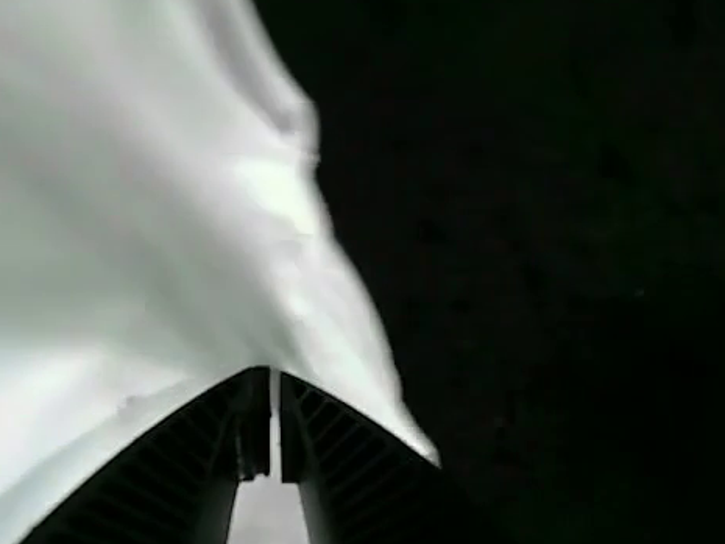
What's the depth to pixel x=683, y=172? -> 136 millimeters
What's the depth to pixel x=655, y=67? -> 130 millimeters
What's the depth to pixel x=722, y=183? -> 136 millimeters
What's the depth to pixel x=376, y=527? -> 99 millimeters
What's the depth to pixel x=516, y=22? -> 127 millimeters
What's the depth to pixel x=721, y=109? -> 132 millimeters
